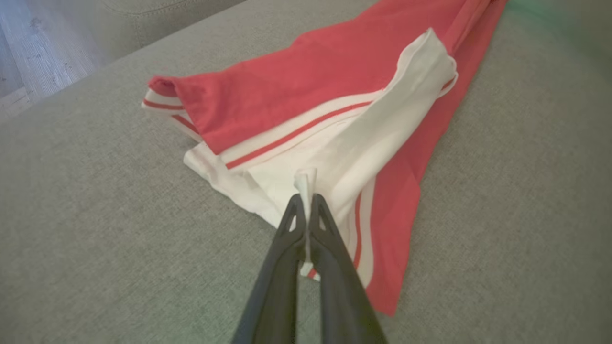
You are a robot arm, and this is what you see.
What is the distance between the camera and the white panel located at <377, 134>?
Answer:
About 0.124 meters.
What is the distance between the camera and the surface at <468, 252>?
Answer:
About 0.141 meters.
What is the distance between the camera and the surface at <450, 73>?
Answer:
About 0.133 meters.
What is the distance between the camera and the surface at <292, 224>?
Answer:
About 0.088 meters.
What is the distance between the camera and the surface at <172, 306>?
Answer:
About 0.119 meters.
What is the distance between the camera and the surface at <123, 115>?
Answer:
About 0.177 meters.
